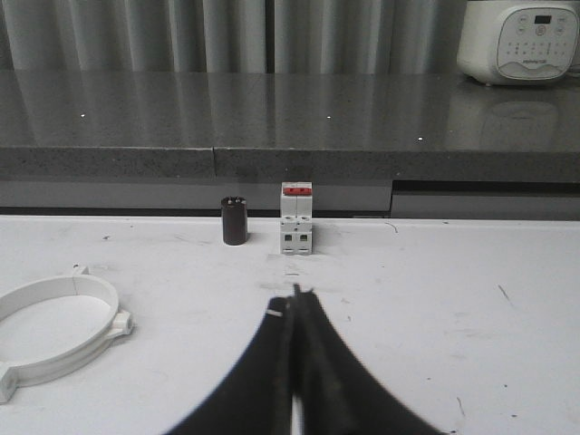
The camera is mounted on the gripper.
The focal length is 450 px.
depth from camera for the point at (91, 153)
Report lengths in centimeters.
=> 55.2
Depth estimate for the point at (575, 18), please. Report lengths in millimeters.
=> 832
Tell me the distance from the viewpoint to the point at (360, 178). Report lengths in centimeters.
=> 56.0
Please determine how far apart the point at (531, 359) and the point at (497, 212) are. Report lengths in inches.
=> 10.5
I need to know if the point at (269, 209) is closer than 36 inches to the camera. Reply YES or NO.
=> YES
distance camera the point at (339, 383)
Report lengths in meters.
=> 0.074
